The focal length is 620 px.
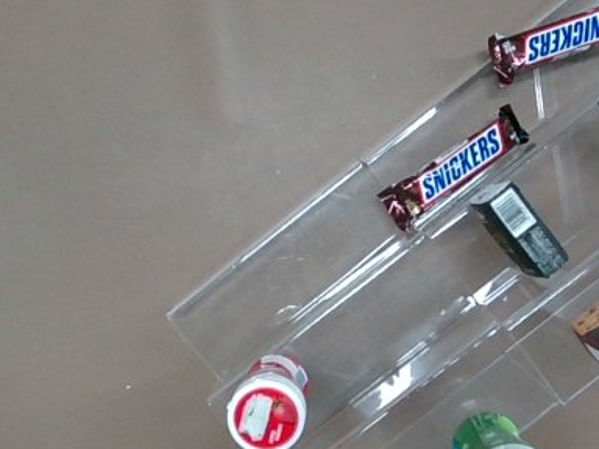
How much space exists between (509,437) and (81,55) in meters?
0.490

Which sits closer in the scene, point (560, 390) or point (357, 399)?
point (560, 390)

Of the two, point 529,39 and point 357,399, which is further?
point 357,399

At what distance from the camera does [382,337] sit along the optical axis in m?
0.586

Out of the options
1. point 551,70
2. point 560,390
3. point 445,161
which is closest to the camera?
point 560,390

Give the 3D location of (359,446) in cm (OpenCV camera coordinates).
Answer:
(4.9, 18.2, 49.3)

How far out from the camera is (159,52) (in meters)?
0.593

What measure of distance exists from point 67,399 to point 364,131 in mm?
383

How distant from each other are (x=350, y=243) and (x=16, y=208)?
31.1cm

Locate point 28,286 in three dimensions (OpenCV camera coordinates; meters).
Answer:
(-0.253, 0.059, 0.607)

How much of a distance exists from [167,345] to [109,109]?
0.741ft

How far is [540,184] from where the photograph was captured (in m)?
0.574

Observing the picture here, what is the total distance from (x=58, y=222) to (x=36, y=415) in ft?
0.619

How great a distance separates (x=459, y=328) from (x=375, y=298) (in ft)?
0.279

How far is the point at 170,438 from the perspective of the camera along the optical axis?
60.4cm

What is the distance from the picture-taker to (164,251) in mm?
597

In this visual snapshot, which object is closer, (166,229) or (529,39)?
(529,39)

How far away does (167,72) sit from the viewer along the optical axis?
0.594m

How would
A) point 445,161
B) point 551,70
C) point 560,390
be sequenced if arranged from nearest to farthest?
point 560,390 < point 445,161 < point 551,70

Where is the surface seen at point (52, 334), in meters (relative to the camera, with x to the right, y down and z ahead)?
(-0.234, 0.106, 0.608)

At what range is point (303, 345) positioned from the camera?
594 millimetres

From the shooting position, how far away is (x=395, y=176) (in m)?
0.575

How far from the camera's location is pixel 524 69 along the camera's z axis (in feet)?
1.798
